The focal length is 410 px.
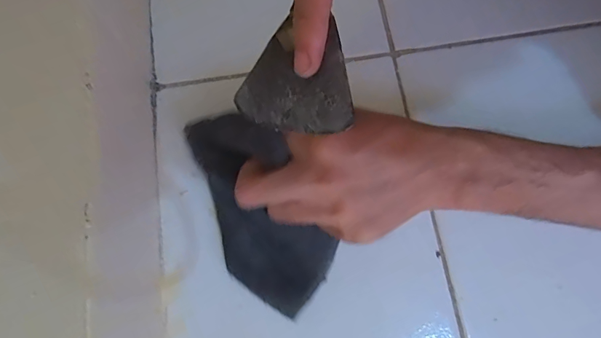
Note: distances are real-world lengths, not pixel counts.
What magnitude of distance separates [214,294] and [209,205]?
0.062 m

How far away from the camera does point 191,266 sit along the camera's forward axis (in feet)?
0.943

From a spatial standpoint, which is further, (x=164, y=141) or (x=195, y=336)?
(x=164, y=141)

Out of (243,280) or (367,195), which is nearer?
(367,195)

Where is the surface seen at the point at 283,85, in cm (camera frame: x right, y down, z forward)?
(-0.8, -3.7, 18.4)

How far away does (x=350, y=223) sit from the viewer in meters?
0.248

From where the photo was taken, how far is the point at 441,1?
39.8 cm

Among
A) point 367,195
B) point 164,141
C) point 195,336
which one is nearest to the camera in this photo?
point 367,195

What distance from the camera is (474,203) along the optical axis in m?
0.261

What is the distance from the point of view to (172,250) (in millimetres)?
289

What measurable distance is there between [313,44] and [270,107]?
3.3 cm

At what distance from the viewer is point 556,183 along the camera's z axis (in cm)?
25.0

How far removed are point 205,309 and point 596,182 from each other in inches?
10.28

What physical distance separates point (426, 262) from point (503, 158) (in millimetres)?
89

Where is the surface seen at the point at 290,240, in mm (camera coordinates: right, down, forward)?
(-7, 50, 287)

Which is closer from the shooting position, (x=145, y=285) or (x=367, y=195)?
(x=367, y=195)

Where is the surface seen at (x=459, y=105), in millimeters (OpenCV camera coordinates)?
(129, -51, 331)

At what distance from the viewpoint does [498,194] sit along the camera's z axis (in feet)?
0.841

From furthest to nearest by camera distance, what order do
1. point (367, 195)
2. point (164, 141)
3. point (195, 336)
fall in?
point (164, 141)
point (195, 336)
point (367, 195)

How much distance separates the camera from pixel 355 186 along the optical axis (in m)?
0.246

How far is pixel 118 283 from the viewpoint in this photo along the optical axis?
0.274 m

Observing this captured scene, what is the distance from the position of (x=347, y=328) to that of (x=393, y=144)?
0.422ft

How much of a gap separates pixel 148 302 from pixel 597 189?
294 millimetres
